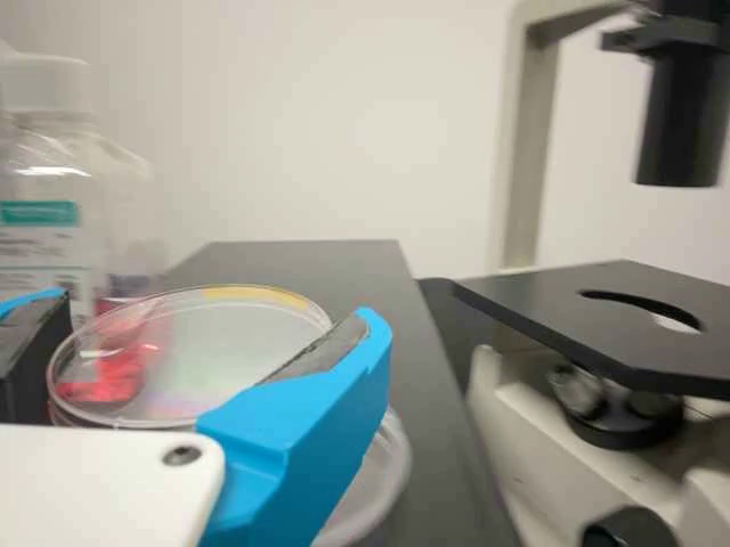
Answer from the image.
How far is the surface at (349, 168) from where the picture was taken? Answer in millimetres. Roughly 1058 millimetres.
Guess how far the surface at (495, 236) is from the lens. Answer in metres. The surface at (495, 236) sits about 0.431 metres away.
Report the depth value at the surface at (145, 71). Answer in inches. Estimated at 39.9 inches.
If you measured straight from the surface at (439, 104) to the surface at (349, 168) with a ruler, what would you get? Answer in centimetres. Looks like 22.7 centimetres.
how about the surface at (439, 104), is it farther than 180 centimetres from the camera no
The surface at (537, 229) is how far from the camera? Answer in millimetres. It's 432 millimetres away.
